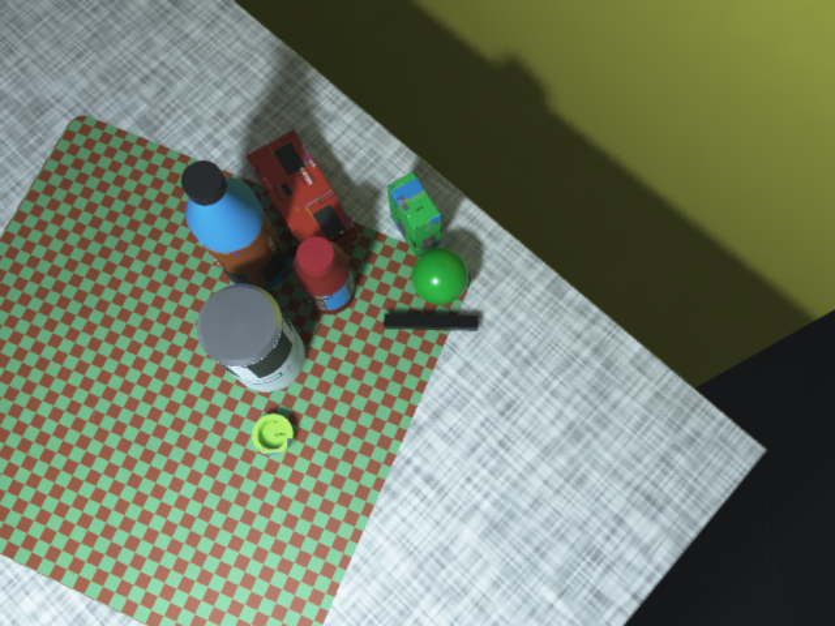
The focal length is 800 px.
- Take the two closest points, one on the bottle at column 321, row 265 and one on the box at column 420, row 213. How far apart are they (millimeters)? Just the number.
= 61
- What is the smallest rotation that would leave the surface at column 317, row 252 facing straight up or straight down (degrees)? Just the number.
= 0
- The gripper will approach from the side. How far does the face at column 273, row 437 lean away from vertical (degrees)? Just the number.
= 90
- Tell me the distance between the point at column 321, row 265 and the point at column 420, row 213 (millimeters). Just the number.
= 101
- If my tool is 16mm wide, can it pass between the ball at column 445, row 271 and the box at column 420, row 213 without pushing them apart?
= nope
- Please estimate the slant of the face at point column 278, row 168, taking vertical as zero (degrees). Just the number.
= 90
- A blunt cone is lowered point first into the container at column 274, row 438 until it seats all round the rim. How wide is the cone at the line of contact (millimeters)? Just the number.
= 26
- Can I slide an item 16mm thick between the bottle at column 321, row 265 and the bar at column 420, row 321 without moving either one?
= yep
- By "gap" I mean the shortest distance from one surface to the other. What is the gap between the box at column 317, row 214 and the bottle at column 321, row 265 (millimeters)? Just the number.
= 6
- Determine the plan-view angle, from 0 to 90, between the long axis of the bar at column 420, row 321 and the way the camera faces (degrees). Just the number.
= 84
